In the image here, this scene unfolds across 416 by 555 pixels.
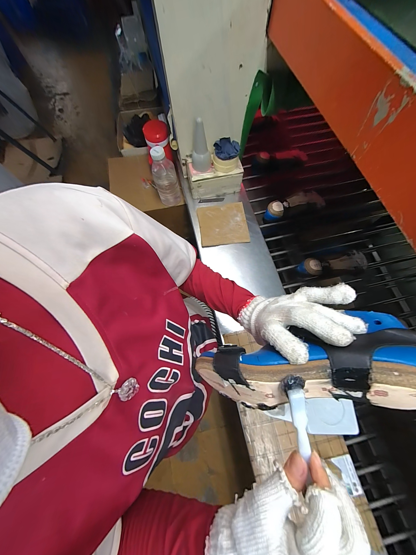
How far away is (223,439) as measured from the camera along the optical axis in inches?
44.19

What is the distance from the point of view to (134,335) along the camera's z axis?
0.703 feet

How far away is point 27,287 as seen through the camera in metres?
0.140

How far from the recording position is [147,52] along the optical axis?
3.491 feet

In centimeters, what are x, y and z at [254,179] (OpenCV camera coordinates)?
(20.7, -44.3, 86.7)

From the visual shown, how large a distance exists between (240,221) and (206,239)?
0.470ft

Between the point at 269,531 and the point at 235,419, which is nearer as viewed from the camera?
the point at 269,531

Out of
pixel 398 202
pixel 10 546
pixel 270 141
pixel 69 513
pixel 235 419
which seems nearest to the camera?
pixel 10 546

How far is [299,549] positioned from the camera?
0.149 metres

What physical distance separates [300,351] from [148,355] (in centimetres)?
16.4

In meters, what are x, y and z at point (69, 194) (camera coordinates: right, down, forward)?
(-0.126, -0.076, 0.176)

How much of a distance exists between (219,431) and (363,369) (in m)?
1.301

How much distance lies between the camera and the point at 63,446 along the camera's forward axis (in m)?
0.148

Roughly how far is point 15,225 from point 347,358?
29.1 cm

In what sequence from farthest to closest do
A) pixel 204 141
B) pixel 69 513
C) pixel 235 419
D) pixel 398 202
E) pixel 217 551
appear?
pixel 235 419 > pixel 204 141 > pixel 398 202 > pixel 217 551 > pixel 69 513

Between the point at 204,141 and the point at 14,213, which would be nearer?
the point at 14,213

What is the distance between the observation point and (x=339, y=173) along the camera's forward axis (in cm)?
93.6

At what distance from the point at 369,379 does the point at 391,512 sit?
1.051 metres

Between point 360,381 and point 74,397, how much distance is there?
235mm

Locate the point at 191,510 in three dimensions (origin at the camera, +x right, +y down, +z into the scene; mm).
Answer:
(-20, 282, 233)

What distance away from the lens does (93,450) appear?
0.558 ft

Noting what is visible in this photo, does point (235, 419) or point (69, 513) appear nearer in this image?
point (69, 513)

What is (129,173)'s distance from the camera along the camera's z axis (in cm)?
91.9
